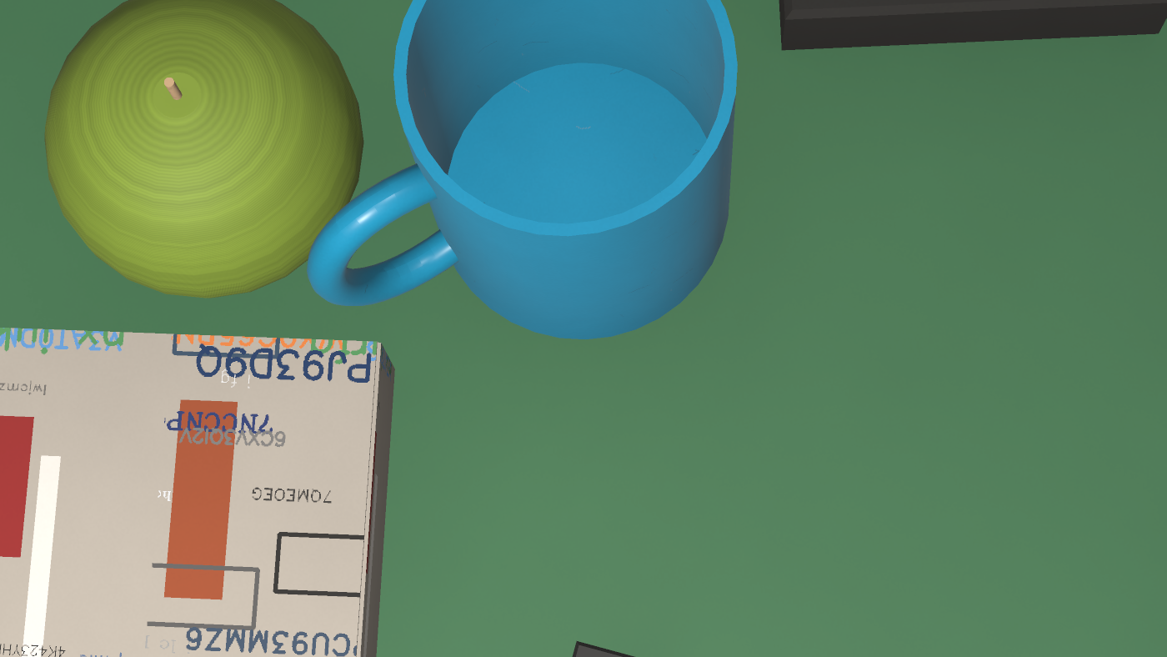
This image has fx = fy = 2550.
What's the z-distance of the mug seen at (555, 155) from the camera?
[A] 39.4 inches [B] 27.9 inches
[B] 27.9 inches

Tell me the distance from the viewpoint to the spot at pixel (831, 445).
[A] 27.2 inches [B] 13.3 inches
[A] 27.2 inches

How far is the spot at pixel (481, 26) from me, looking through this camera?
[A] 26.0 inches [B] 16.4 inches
[A] 26.0 inches

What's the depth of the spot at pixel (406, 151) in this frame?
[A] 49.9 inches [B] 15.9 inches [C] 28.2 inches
[C] 28.2 inches

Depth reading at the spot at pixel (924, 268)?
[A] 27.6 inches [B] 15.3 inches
[A] 27.6 inches

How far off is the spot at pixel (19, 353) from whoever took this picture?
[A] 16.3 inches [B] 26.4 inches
[B] 26.4 inches

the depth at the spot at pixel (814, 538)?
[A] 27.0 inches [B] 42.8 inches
[A] 27.0 inches

